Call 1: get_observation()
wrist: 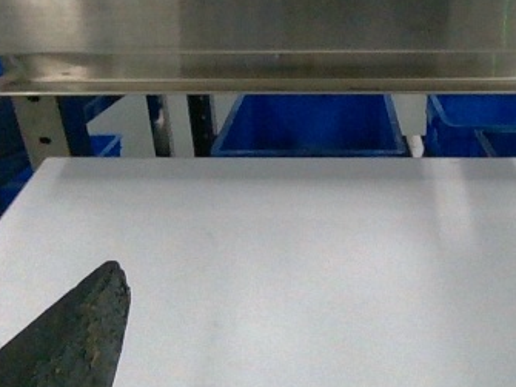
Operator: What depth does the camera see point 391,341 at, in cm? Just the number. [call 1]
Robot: 37.0
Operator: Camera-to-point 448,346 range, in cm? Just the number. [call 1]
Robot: 36.1
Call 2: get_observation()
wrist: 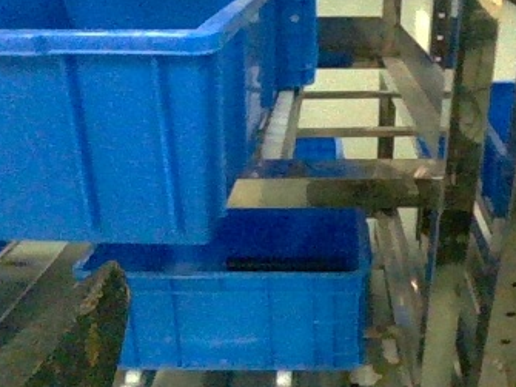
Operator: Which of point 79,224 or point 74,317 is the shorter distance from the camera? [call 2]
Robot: point 74,317
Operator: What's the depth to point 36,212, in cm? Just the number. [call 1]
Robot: 51.9
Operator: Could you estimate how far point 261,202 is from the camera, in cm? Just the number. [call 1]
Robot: 49.9
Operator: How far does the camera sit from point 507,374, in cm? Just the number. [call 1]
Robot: 34.1
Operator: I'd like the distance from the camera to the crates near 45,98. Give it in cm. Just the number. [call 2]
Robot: 46.7
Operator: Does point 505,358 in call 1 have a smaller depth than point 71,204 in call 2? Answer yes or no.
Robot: Yes
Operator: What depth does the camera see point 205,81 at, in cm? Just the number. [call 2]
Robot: 45.9
